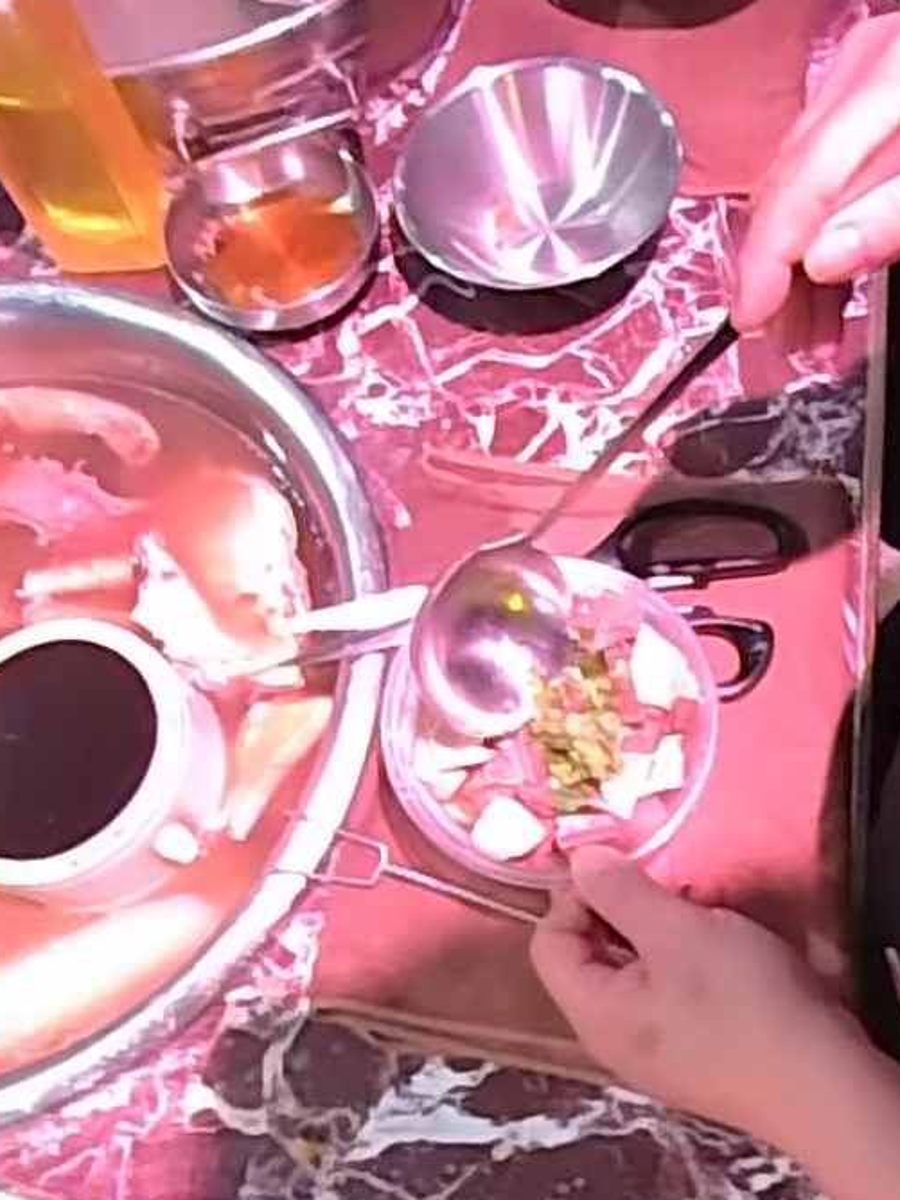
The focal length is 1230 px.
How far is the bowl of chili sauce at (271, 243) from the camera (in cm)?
67.8
